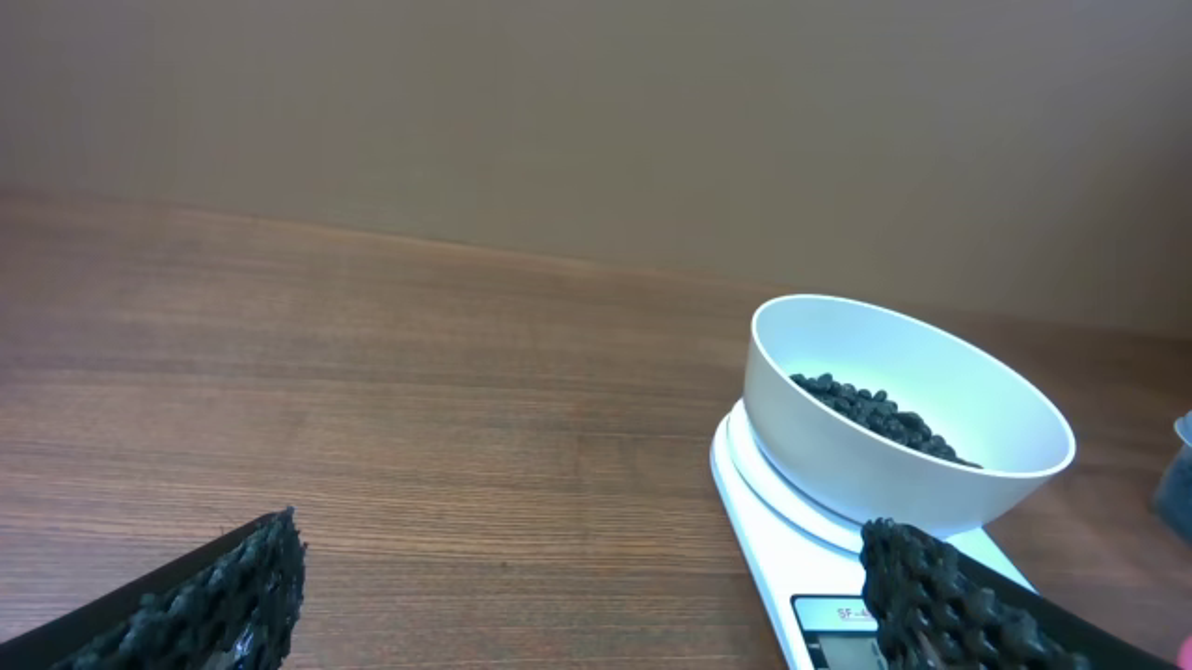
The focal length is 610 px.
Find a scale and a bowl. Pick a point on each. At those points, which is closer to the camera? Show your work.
Scale: at (801, 540), depth ~ 30.7 cm
Bowl: at (822, 334), depth ~ 39.8 cm
Comparison: 30.7 < 39.8
Closer to the camera: scale
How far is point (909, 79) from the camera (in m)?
0.567
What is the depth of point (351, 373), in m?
0.392
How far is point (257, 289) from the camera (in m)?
0.458
